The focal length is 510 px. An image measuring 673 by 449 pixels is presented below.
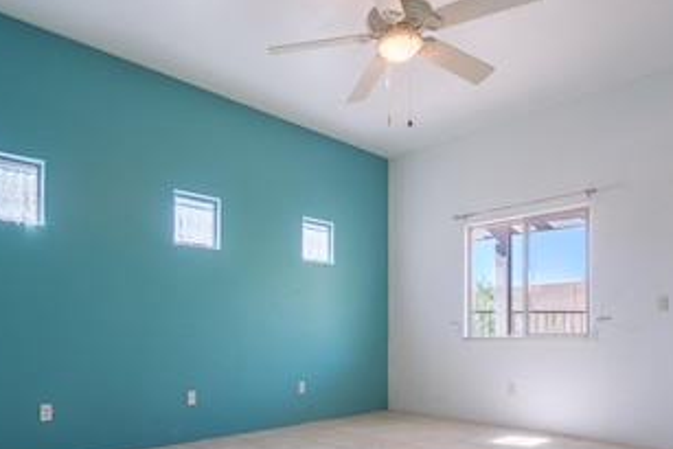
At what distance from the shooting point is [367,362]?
588 cm

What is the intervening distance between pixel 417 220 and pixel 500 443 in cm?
280

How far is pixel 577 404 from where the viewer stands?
14.9ft

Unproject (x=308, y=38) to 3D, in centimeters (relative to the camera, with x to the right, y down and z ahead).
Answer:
(-22, -129, 400)

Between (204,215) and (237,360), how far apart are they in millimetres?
1376

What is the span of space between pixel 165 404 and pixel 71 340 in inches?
36.8

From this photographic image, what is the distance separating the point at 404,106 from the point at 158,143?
229 centimetres

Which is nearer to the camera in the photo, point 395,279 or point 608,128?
point 608,128

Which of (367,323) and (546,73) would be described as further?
(367,323)

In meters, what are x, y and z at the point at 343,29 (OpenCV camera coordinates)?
(0.03, -1.31, 3.89)

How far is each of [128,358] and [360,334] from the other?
2.79 m

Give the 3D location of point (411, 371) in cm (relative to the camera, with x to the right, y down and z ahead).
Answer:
(89, 181, 591)

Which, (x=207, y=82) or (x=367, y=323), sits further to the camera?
(x=367, y=323)

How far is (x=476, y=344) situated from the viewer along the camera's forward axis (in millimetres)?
5397

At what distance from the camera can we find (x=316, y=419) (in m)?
5.17

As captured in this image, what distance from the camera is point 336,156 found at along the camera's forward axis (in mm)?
6007

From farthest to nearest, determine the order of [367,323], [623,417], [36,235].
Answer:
1. [367,323]
2. [623,417]
3. [36,235]

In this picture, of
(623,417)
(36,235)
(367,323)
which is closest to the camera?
(36,235)

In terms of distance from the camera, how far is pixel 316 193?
223 inches

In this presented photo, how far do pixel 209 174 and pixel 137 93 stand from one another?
0.86 m

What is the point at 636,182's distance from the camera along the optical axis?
15.0 ft

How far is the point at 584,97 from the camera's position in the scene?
16.4 ft

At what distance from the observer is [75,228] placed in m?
3.82
